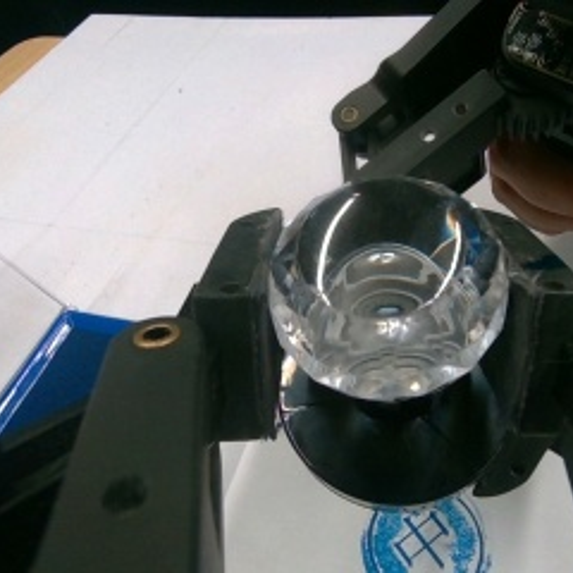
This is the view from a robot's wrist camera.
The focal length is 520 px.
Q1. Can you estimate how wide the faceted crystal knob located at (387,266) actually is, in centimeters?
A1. 4 cm.

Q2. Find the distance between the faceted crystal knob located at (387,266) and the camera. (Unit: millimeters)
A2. 93 mm.

